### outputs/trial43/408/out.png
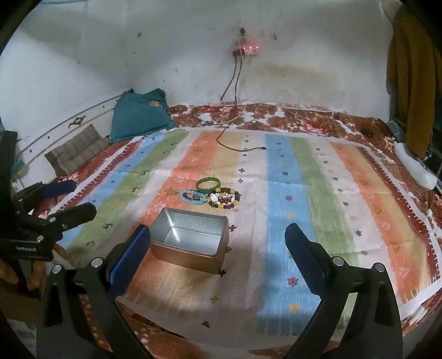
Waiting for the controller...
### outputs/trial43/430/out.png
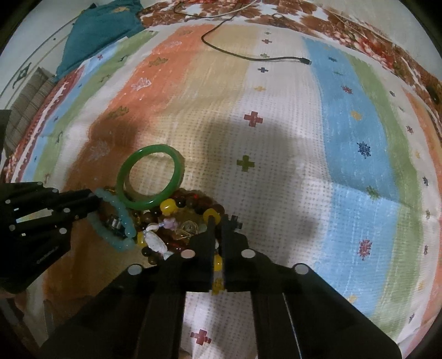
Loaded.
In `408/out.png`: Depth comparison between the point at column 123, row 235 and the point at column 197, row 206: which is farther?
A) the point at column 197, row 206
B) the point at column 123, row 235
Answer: A
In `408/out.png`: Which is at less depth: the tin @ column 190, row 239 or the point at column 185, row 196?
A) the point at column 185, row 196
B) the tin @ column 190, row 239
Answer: B
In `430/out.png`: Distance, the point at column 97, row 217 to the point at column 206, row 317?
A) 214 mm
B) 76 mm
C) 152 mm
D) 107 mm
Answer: C
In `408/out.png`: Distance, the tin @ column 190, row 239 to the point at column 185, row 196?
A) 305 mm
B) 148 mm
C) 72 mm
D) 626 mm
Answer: B
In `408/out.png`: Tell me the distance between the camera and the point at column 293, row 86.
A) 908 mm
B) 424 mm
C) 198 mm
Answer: A
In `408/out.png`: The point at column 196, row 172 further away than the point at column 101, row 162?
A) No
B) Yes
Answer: A
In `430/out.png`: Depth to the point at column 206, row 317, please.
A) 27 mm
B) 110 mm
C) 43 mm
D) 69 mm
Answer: B
